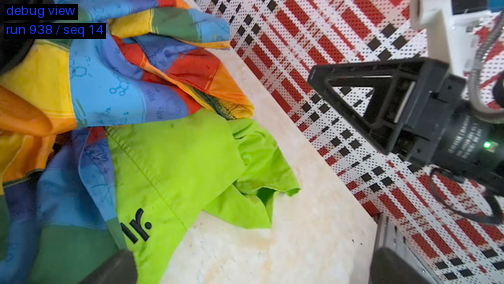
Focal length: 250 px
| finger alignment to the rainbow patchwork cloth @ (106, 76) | 12.9 centimetres to the left; 2.3 centimetres up |
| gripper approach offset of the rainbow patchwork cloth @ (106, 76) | 15.6 centimetres |
